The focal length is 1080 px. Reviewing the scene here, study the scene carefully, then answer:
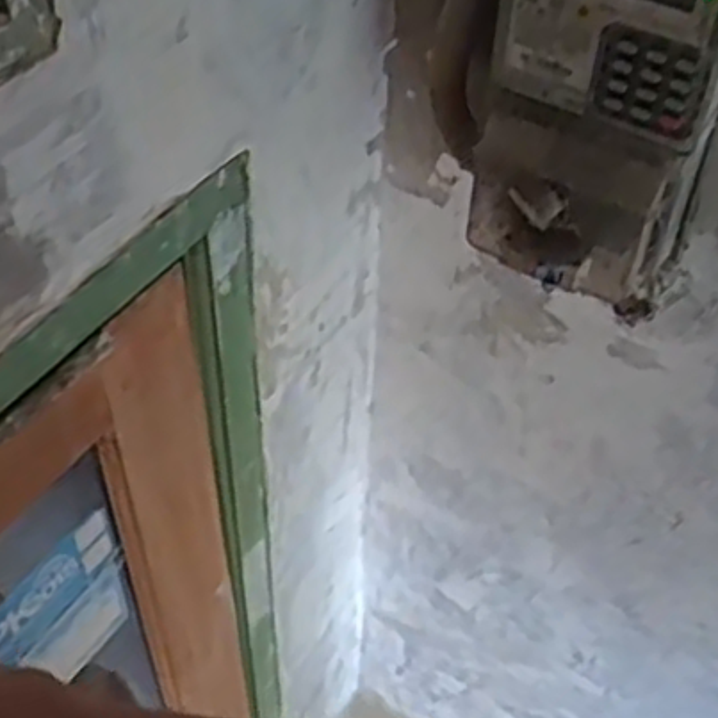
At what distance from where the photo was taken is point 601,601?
86.5cm

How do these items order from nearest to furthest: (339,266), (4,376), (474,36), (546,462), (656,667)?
(4,376) → (474,36) → (339,266) → (546,462) → (656,667)

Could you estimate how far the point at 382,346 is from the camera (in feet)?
2.64

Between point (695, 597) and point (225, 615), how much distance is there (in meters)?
0.35

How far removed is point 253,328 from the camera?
2.072 feet

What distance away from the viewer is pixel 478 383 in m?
0.77

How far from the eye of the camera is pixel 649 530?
77.7 cm

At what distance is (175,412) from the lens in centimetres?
60.4

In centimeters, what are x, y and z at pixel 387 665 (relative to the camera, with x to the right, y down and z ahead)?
(3.0, 32.6, 114.2)

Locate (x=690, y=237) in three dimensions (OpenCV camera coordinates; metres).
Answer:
(0.186, -0.068, 0.604)

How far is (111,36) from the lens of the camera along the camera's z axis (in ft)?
1.36

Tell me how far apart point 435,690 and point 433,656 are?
0.199ft

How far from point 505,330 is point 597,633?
32.0 cm

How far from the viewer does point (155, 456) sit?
60.6 cm

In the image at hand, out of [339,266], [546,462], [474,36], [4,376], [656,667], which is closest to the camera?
[4,376]

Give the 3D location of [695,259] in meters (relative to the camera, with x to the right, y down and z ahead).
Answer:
(0.191, -0.057, 0.611)

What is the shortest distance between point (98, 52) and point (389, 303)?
15.28 inches

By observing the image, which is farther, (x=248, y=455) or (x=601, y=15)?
(x=248, y=455)

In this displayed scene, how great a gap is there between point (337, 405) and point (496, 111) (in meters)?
0.31

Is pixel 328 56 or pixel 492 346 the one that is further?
pixel 492 346

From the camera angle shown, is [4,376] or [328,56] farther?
[328,56]

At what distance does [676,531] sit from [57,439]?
1.481ft

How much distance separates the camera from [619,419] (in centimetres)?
71.7
